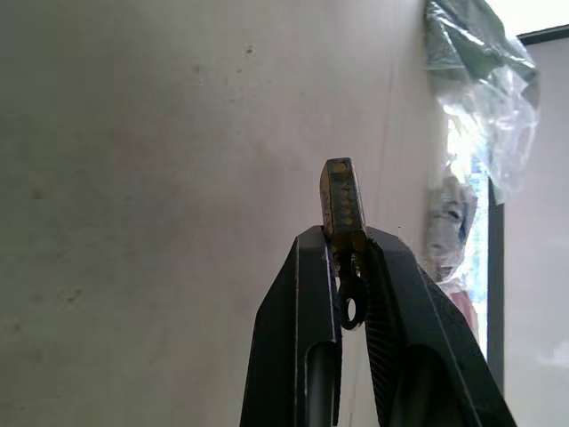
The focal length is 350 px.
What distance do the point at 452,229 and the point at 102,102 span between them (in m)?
0.42

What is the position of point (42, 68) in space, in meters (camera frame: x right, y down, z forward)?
(-0.049, -0.030, 0.072)

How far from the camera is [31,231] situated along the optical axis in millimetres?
70

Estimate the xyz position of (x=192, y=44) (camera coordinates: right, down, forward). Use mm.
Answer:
(-28, -53, 110)

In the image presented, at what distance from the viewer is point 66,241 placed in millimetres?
76

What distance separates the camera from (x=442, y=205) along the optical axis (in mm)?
438

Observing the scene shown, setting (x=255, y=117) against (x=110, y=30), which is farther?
(x=255, y=117)

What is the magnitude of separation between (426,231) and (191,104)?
398mm

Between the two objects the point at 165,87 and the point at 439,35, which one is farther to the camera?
the point at 439,35

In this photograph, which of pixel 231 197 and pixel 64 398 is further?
pixel 231 197

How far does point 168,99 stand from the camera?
0.10m

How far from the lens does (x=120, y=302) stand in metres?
0.09

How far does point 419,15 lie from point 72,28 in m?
0.45

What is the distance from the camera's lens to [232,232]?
12.6 centimetres

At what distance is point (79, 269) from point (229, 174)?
0.06 meters

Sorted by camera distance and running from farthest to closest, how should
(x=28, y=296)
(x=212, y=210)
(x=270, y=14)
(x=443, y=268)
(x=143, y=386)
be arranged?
(x=443, y=268), (x=270, y=14), (x=212, y=210), (x=143, y=386), (x=28, y=296)

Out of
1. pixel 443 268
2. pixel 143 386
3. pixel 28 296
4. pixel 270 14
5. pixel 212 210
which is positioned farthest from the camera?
pixel 443 268

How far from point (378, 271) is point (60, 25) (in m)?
0.09

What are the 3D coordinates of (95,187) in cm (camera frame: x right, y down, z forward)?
(-4.3, -0.6, 8.2)

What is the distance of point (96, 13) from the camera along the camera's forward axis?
0.08 meters

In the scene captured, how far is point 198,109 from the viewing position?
11.2 centimetres

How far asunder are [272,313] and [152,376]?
50 mm

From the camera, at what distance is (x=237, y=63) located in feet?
0.43
